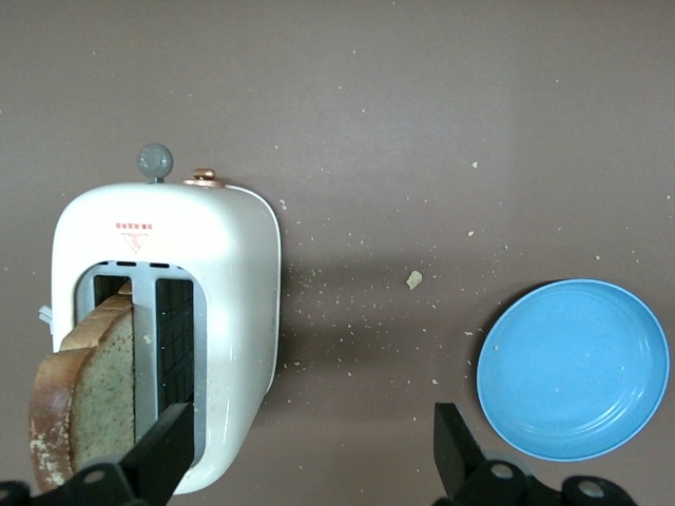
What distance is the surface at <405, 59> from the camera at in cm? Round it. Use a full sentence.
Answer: In this image, the depth of the surface at <405, 59> is roughly 40 centimeters.
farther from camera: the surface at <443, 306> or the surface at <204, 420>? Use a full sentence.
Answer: Looking at the surface at <443, 306> and the surface at <204, 420>, the one further back is the surface at <443, 306>.
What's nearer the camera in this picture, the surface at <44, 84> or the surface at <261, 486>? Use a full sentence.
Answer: Comparing the surface at <44, 84> and the surface at <261, 486>, the smaller distance from the camera belongs to the surface at <44, 84>.
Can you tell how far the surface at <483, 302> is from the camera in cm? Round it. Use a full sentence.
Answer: The distance between the camera and the surface at <483, 302> comes out to 43 centimeters.
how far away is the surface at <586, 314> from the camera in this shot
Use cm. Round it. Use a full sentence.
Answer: The distance from the camera to the surface at <586, 314> is 43 centimeters.
